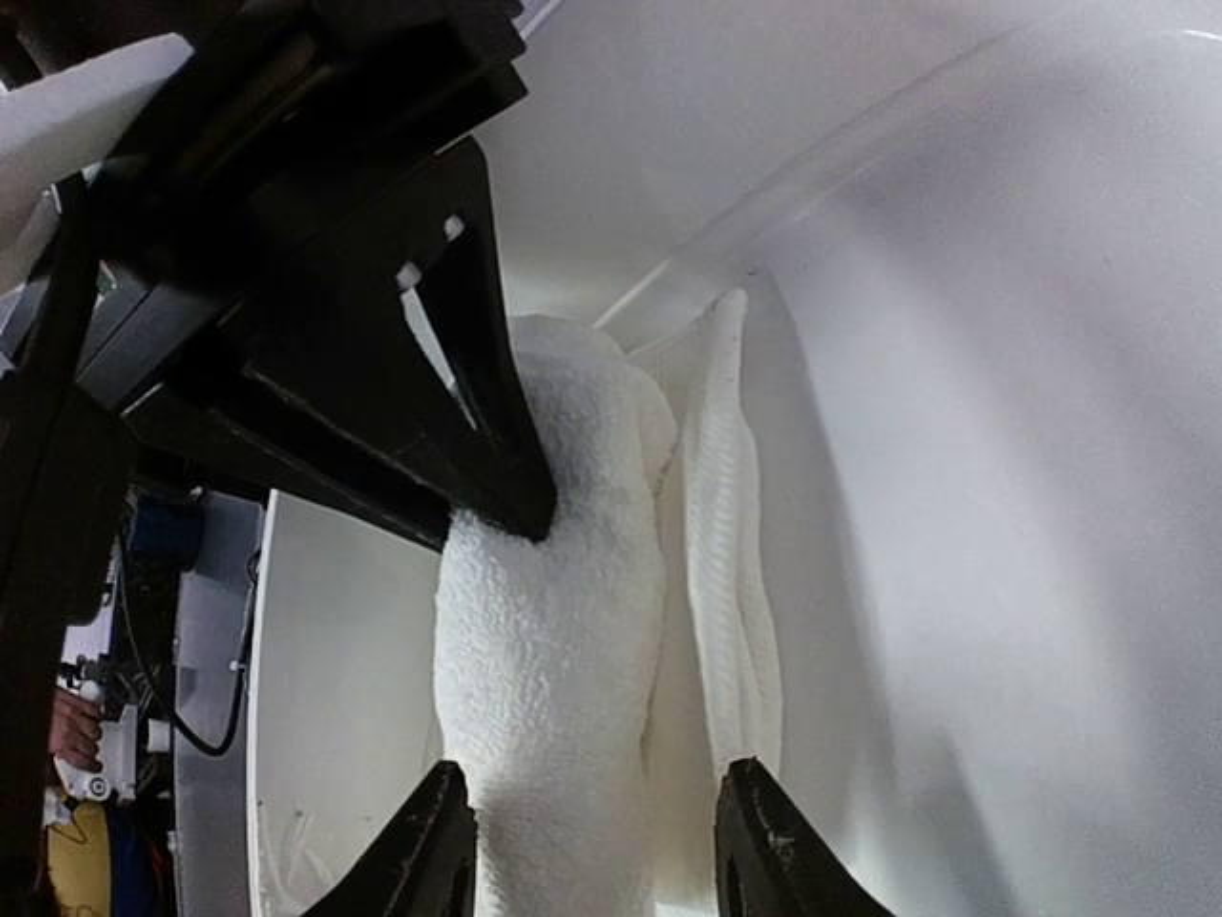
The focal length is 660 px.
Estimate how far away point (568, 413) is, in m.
0.134
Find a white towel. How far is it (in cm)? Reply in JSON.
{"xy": [548, 629], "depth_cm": 11.5}
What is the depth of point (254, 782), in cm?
12.3
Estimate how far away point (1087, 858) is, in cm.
7.2
